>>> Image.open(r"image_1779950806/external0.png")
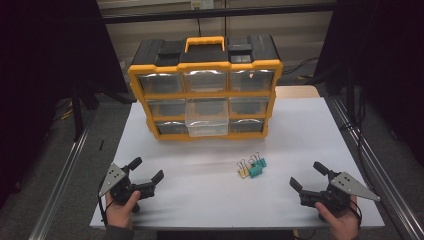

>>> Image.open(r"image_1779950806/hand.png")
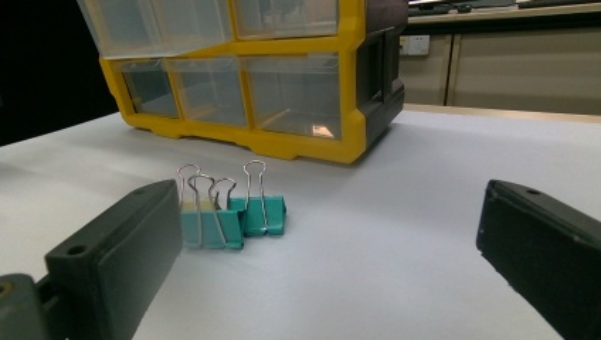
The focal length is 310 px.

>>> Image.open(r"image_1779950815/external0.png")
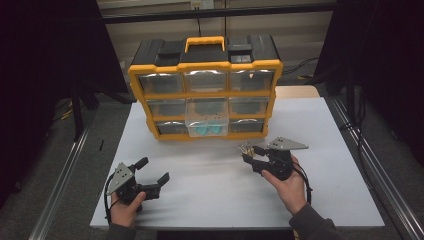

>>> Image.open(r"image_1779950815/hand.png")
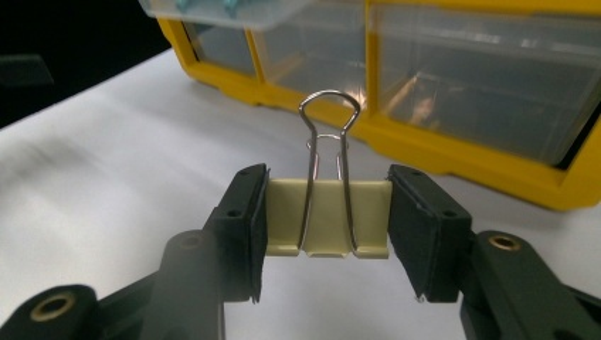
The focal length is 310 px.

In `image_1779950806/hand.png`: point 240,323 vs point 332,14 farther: point 332,14
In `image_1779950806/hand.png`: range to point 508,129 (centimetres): 34.9
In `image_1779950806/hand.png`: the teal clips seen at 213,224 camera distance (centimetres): 20.9
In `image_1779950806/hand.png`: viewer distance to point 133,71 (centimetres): 41.3
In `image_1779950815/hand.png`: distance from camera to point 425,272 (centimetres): 7.4
